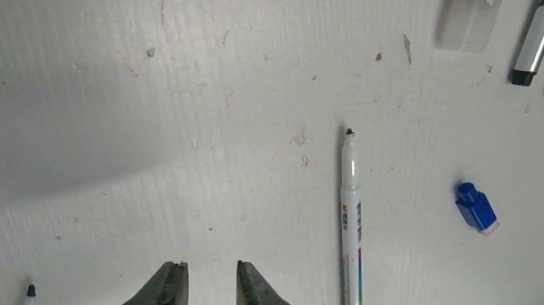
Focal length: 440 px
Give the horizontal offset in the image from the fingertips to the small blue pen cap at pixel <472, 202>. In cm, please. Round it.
Roughly 15 cm right.
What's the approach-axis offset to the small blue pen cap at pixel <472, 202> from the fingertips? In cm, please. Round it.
9 cm in the pointing direction.
